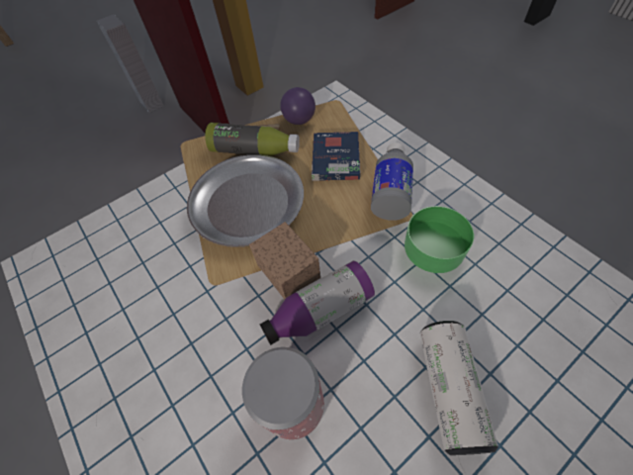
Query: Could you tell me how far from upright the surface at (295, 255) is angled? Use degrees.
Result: 90
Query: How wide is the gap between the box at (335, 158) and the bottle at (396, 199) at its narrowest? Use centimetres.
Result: 2.5
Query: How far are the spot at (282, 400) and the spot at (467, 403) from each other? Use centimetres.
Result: 19.2
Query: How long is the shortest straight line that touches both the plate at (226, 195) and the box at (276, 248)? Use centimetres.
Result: 1.3
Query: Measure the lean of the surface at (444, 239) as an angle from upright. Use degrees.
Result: 90
